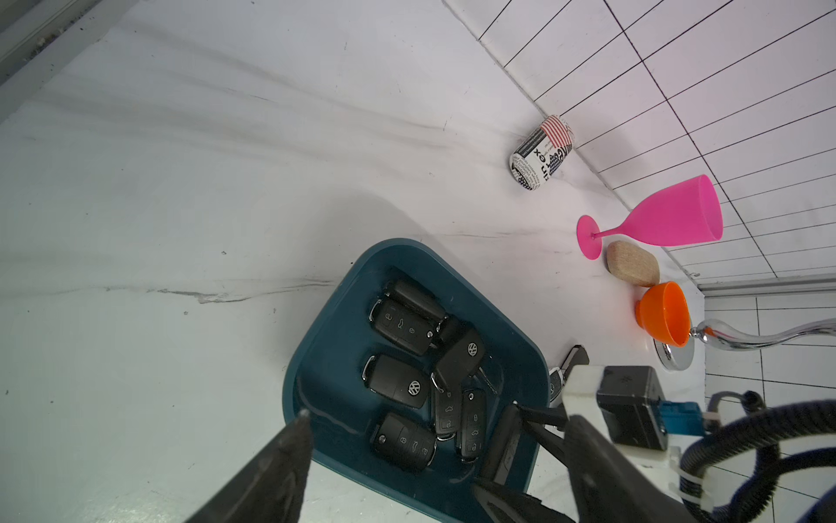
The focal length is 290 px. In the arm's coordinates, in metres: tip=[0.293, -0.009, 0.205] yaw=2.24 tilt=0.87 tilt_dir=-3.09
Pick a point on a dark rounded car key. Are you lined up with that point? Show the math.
Dark rounded car key: pixel (402, 442)
Spot straight below the gripper: (307, 367)
Offset right in the picture: about 0.082 m
Offset up in the picture: about -0.064 m
Picture right, in the arm's axes = (cos(yaw), sin(yaw)) = (cos(2.24), sin(2.24)) = (-0.620, 0.784)
Picture up, in the arm's axes = (-sin(yaw), cos(yaw)) = (-0.784, -0.620)
Move = offset right * picture right + offset up * picture up = 0.082 * (-0.620, 0.784) + (-0.064) * (-0.784, -0.620) = (-0.001, 0.104) m
New position = tip + move = (0.293, -0.009) + (-0.001, 0.104) = (0.292, 0.095) m
Length of the move = sqrt((-0.001)^2 + 0.104^2) = 0.104 m
Lined up (within 0.02 m)? 0.104 >= 0.02, so no
